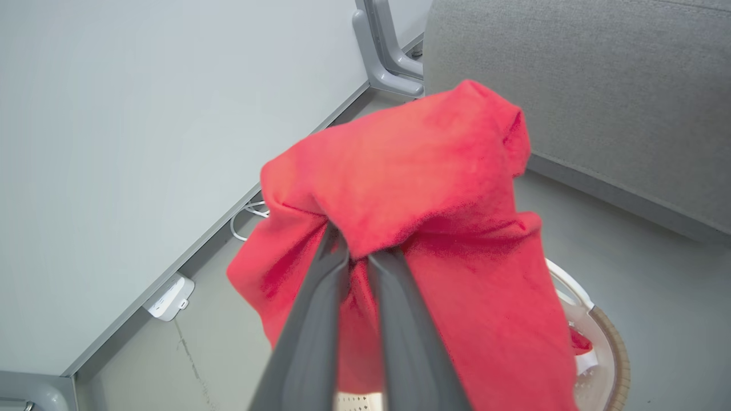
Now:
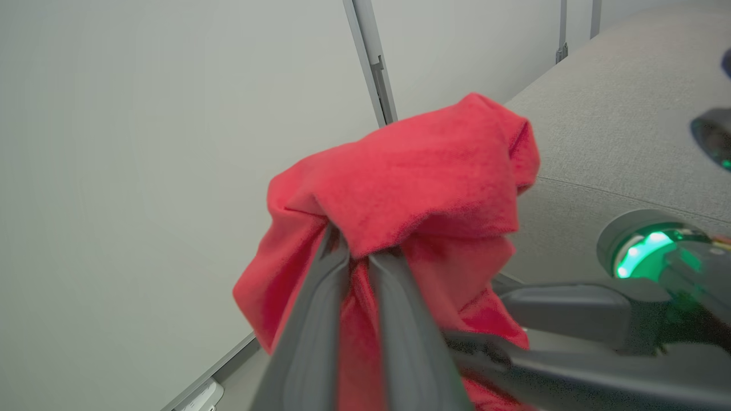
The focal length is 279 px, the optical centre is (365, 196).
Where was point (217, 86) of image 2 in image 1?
out of view
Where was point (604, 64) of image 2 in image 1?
out of view
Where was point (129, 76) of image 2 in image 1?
out of view
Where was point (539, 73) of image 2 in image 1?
out of view
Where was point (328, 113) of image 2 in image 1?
out of view
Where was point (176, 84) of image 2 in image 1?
out of view
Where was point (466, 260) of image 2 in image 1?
moved
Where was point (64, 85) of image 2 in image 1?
out of view
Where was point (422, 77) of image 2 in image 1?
out of view
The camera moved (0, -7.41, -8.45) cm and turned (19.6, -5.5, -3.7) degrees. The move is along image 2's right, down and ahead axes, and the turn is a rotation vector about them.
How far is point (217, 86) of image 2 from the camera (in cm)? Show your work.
In image 1: out of view, so can't triangulate
Depth: about 49.2 cm
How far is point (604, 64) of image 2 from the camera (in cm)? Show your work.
In image 1: out of view, so can't triangulate
Depth: about 56.7 cm
